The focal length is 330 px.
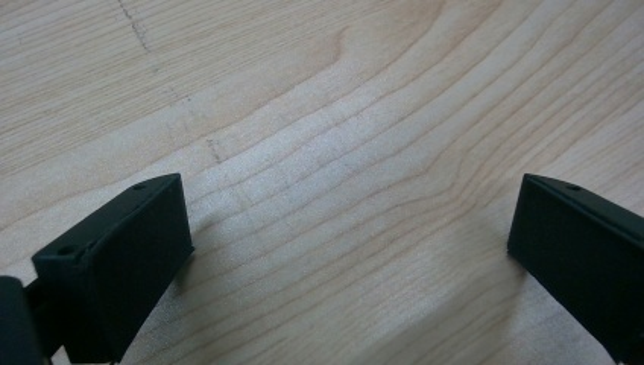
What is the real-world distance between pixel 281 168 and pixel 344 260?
3.5 cm

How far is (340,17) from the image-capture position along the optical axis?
134 mm

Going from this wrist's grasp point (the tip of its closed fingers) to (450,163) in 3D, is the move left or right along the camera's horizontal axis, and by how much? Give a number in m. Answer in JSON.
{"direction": "right", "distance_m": 0.031}

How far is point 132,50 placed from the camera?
126mm

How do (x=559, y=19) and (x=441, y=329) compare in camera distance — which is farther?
(x=559, y=19)

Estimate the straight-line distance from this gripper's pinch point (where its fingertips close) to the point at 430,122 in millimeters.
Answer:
38

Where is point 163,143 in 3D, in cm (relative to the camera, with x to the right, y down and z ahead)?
(-5.2, -1.3, 10.9)

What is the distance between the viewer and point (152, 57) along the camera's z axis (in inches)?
4.92

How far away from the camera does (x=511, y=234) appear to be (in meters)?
0.093

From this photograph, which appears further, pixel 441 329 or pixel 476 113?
pixel 476 113

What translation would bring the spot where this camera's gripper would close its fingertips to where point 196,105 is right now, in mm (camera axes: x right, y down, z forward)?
(-54, -33, 3)

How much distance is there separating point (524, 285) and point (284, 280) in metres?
0.067

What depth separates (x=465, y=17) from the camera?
0.438 feet

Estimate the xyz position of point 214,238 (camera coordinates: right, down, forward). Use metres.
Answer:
(-0.031, 0.016, 0.096)

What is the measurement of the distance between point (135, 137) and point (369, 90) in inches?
3.24

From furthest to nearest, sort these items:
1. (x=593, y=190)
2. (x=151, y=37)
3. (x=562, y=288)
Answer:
(x=151, y=37)
(x=593, y=190)
(x=562, y=288)

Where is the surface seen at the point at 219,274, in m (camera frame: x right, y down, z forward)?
(-0.028, 0.026, 0.092)

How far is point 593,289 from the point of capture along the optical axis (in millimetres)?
64

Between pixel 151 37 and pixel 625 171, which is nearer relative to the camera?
pixel 625 171

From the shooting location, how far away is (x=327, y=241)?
96 millimetres

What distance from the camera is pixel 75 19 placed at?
133 mm

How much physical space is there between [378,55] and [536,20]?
0.226 feet

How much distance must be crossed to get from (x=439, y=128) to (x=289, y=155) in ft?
0.170

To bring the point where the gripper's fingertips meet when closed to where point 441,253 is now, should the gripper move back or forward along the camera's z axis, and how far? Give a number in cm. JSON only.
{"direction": "back", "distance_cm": 1.8}

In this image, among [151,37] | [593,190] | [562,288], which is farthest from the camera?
[151,37]

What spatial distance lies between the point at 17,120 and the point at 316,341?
12.4 cm

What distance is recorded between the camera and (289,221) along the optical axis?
0.098 meters
